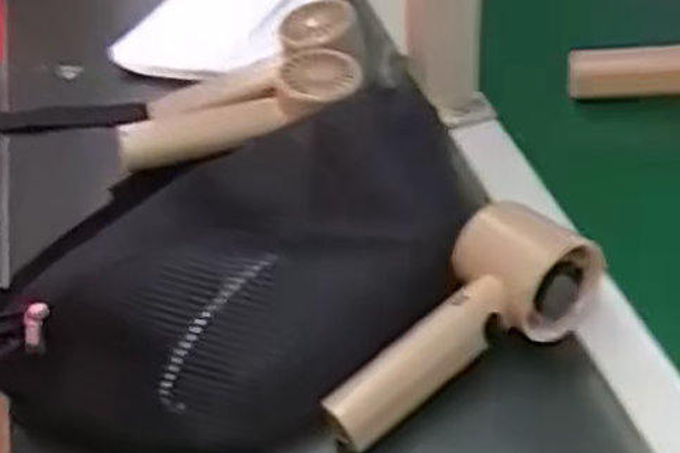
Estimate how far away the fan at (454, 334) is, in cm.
46.3
